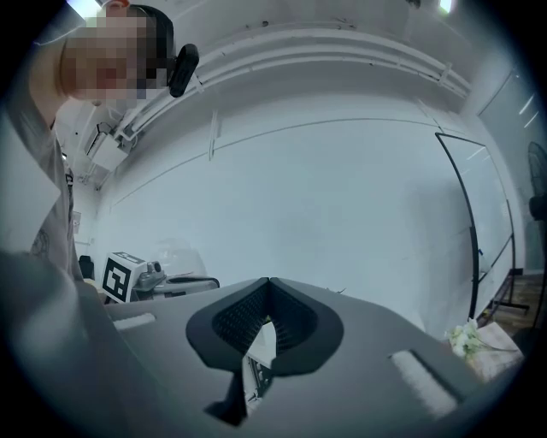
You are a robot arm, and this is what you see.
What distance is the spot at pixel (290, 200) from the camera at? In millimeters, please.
~772 millimeters
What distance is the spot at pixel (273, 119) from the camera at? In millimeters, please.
~974 millimeters
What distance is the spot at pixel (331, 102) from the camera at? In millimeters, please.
~910 millimeters
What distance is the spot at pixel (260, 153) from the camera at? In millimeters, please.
~904 millimeters
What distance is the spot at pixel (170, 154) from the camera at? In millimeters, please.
~1191 millimeters
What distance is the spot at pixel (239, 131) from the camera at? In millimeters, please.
~1015 millimeters
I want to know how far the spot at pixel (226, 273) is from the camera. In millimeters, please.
~755 millimeters
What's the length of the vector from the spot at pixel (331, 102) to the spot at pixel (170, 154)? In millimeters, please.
~1781 millimeters
